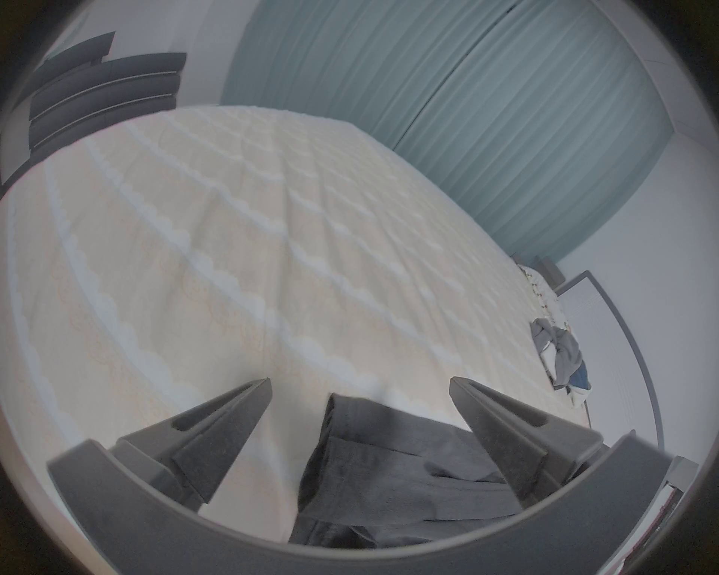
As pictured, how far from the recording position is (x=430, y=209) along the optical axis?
21.55 inches

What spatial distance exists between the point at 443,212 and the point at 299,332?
682 mm

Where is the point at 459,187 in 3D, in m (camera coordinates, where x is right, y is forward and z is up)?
(0.746, 1.234, 0.744)

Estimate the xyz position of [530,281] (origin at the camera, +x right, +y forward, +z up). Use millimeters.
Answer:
(1168, 1046, 44)

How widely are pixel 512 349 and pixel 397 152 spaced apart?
55.01 inches

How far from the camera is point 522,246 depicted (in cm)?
136.8

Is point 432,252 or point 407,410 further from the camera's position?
point 432,252

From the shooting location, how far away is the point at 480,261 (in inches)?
21.21

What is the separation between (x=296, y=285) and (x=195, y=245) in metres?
0.094

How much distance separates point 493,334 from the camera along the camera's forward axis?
0.315m

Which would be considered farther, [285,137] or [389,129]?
[389,129]

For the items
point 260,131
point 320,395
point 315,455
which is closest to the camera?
point 315,455

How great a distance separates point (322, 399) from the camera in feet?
0.405

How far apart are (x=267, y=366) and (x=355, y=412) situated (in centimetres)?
6.8

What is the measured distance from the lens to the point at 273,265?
0.160m

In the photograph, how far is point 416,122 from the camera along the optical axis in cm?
103.3

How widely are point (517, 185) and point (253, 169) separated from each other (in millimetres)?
1687

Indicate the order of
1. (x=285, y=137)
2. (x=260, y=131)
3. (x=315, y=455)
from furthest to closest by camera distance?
(x=285, y=137) > (x=260, y=131) > (x=315, y=455)

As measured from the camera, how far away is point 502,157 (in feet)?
3.275

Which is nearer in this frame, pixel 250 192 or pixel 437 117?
pixel 250 192

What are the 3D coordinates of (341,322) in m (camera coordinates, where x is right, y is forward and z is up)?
(-0.015, 0.167, -0.030)

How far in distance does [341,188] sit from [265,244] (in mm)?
201

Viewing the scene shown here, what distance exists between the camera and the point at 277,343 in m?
0.128
